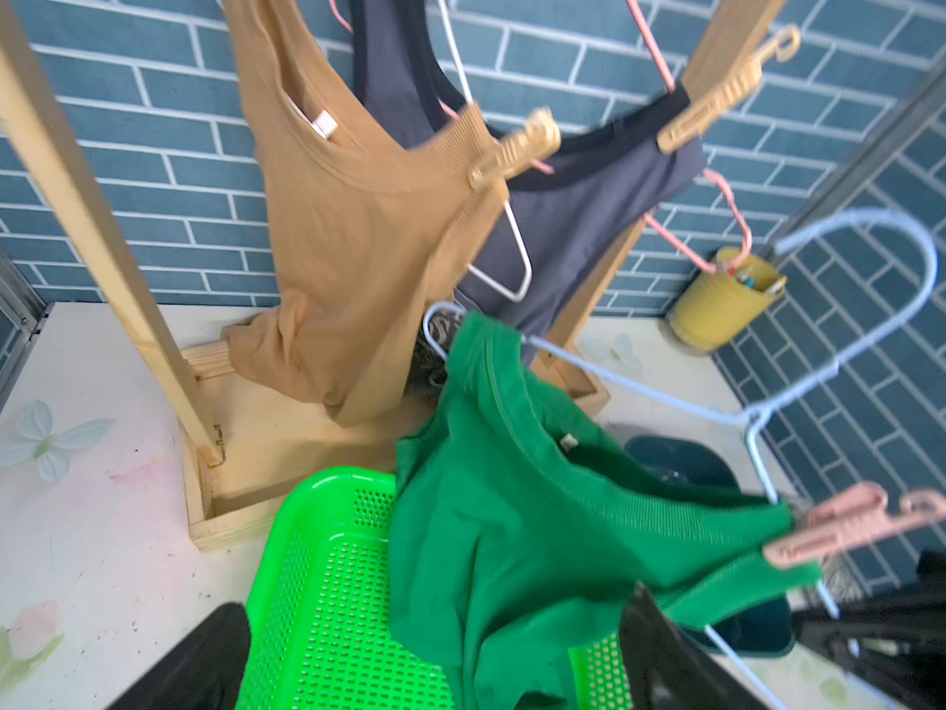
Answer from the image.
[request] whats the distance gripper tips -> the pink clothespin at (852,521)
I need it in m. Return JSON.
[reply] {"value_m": 0.232}
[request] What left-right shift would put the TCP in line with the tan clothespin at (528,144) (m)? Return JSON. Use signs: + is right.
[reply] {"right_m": 0.056}
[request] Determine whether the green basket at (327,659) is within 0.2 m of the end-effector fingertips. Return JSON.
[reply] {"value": false}
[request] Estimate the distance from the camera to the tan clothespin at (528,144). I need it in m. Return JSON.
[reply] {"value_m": 0.226}
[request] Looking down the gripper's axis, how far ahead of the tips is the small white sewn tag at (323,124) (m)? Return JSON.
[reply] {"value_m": 0.262}
